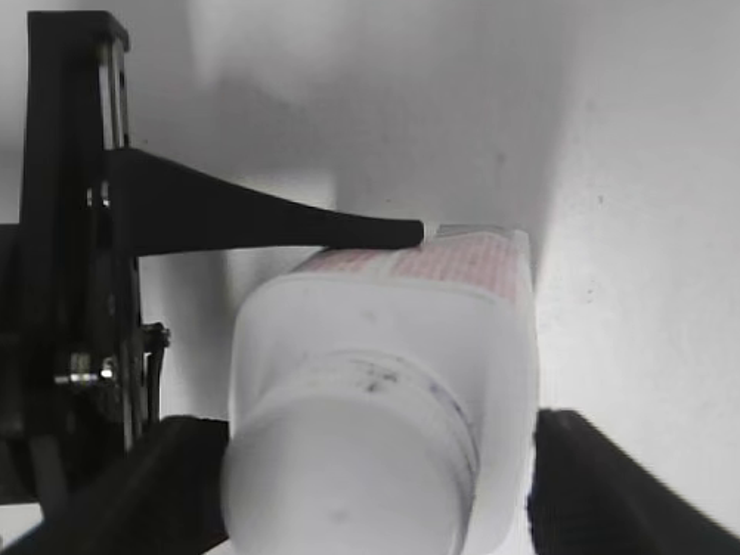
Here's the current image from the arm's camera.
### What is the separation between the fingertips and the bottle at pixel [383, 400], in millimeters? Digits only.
20

